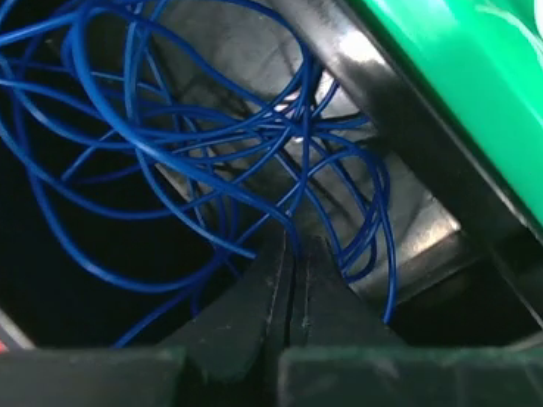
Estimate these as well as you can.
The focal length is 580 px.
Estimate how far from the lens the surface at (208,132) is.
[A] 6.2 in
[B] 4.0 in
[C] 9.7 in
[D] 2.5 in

[A] 6.2 in

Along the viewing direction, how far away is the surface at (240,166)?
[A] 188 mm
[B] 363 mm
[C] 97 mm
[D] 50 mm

[A] 188 mm

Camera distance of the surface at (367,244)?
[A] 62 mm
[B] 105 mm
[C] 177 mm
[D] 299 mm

[C] 177 mm

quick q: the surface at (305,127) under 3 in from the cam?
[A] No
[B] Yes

[A] No

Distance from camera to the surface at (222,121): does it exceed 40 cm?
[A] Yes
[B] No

[B] No

